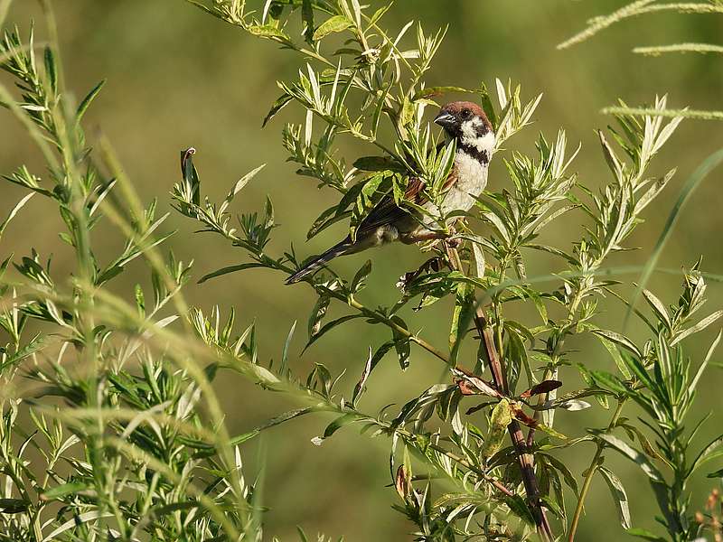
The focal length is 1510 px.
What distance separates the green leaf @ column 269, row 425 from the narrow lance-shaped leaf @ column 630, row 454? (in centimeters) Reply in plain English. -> It comes to 18.9 centimetres.
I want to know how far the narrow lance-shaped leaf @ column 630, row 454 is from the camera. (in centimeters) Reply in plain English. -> Estimated at 69.6 centimetres.
